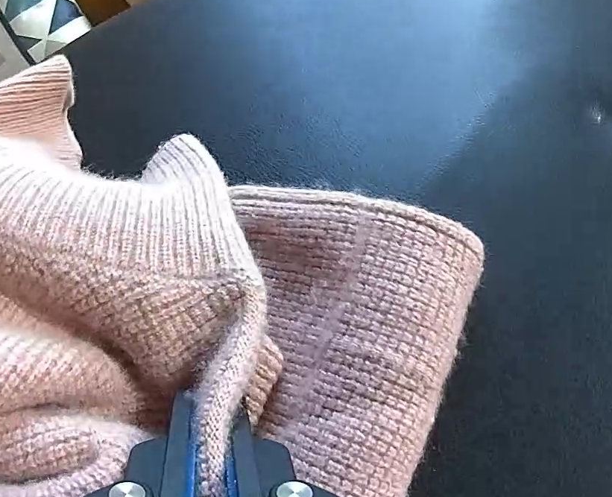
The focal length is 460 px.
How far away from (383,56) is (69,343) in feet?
0.670

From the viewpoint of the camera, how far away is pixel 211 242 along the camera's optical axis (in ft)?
0.414

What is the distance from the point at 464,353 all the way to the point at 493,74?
13.8 centimetres

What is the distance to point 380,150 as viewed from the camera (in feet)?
0.632

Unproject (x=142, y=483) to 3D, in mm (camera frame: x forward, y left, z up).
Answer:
(75, 30, -45)

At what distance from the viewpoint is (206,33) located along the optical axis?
29.5 centimetres

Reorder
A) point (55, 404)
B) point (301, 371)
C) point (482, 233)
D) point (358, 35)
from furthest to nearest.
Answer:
point (358, 35) → point (482, 233) → point (301, 371) → point (55, 404)

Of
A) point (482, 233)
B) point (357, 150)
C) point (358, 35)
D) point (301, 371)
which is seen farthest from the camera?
point (358, 35)

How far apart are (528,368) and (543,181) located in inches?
2.94

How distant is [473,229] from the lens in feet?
0.530

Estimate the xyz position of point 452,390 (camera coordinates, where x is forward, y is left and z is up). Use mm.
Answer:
(134, -47, -42)

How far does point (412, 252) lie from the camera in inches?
5.06

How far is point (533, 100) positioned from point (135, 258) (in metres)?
0.182

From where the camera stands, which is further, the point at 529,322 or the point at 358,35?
the point at 358,35

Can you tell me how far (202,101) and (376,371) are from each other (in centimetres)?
19.2

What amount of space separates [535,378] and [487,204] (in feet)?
0.219

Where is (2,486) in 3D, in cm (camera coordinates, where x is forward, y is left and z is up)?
(8.6, 7.4, -6.1)

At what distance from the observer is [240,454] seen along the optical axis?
92 mm

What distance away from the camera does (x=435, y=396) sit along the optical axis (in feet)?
0.393

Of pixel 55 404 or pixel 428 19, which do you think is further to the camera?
pixel 428 19

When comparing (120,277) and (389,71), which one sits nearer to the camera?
(120,277)

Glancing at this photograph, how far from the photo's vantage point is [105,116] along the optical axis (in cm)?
27.8

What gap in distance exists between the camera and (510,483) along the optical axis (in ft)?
0.372
